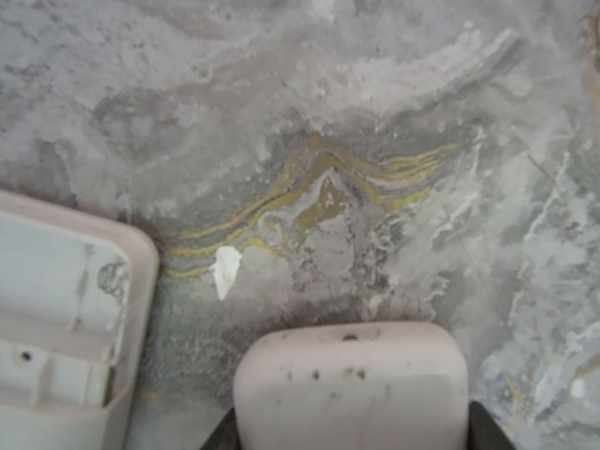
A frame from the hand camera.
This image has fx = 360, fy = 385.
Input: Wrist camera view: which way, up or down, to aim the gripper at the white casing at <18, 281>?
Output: up
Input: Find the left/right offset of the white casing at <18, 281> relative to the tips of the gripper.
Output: left by 73 mm
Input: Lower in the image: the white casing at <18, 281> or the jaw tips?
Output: the jaw tips
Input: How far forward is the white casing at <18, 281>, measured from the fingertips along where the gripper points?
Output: around 5 mm
